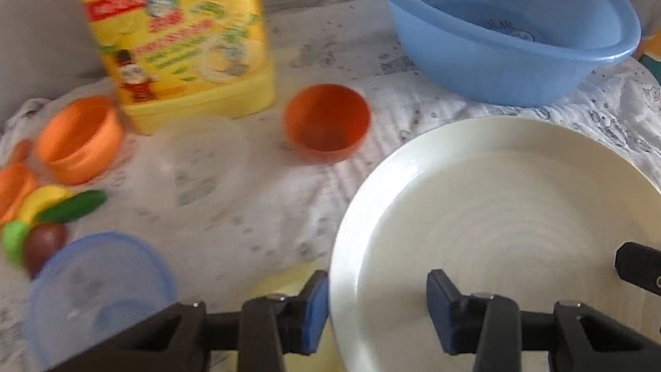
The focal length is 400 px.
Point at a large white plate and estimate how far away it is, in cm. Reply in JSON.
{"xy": [507, 215], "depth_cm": 18.1}
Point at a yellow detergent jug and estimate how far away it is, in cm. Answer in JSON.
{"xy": [173, 8], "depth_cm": 24.7}
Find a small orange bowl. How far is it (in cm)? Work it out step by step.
Position in the image: (327, 122)
Edge pixels: (282, 123), (370, 123)
Span in the image = 370 - 282 = 88 px
Real span ~ 6.6 cm
Depth = focal length * real span / span in the image = 400 * 6.6 / 88 = 30.0 cm
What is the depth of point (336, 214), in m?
0.275
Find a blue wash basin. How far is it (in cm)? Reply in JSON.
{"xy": [501, 14], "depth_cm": 44.3}
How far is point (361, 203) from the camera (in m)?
0.171
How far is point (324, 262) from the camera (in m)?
0.251
